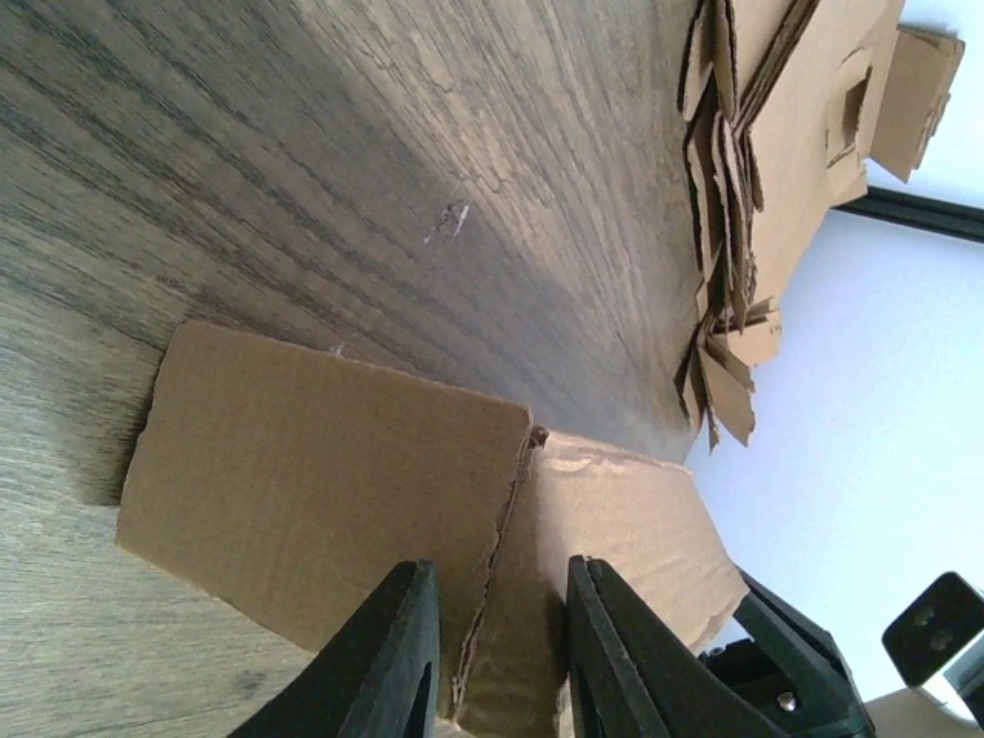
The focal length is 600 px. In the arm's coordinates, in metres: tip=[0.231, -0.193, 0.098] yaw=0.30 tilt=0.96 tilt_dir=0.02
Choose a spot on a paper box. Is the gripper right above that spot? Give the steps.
Paper box: at (295, 469)
Spot straight below the gripper: (502, 593)
Offset right in the image ≈ -0.002 m
Offset up in the image ≈ 0.003 m
Image right, in the arm's axes = (cos(yaw), sin(yaw)) = (cos(0.30), sin(0.30)) = (0.955, 0.296)
Image up, in the arm's axes = (-sin(yaw), cos(yaw)) = (-0.296, 0.955)
Move = offset right · image right + offset up · image up = -0.002 · (0.955, 0.296) + 0.003 · (-0.296, 0.955) = (-0.003, 0.002) m
Target = tip + move = (0.231, -0.193) + (-0.003, 0.002) = (0.228, -0.191) m
Length of the move = √((-0.003)² + 0.002²) = 0.004 m
Lined up (within 0.02 m)? 0.004 < 0.02, so yes
